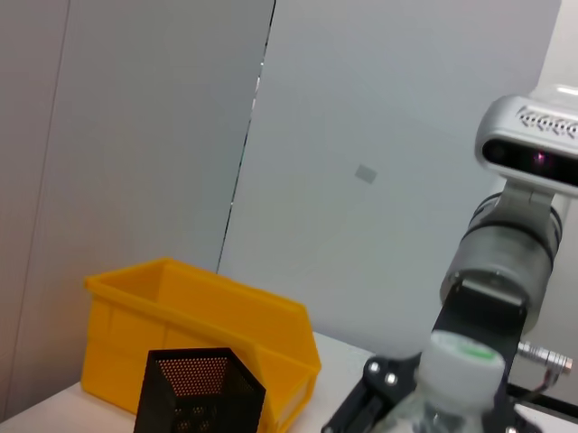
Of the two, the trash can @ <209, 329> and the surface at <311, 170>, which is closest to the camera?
the trash can @ <209, 329>

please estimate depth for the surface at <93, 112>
54.0 cm

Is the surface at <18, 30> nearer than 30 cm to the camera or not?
no

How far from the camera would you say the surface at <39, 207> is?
51.0 cm

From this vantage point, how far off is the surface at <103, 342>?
53.2 cm

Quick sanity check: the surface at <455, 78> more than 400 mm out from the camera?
yes

